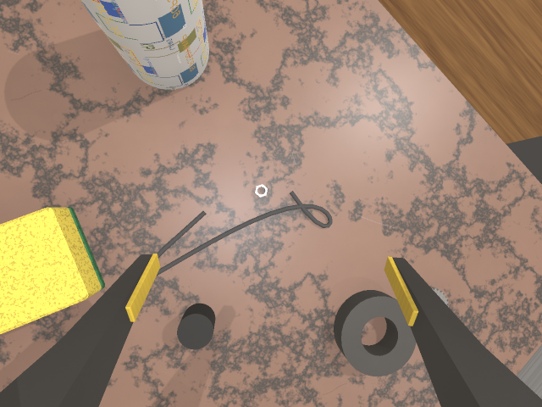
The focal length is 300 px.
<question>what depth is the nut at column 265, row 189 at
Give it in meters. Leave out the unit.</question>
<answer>0.253</answer>
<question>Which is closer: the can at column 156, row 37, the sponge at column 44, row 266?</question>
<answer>can</answer>
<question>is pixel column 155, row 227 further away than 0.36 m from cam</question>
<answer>No.</answer>
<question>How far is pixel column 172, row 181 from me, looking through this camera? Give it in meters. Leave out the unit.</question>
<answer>0.249</answer>
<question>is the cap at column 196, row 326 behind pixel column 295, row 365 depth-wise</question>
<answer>No.</answer>
